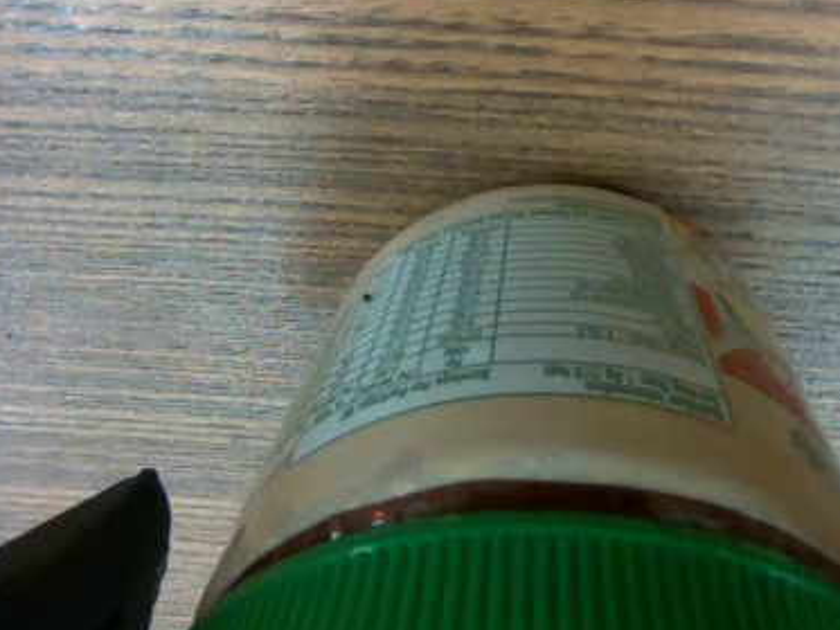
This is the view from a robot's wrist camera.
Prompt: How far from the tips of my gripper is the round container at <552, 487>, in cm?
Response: Around 4.0 centimetres

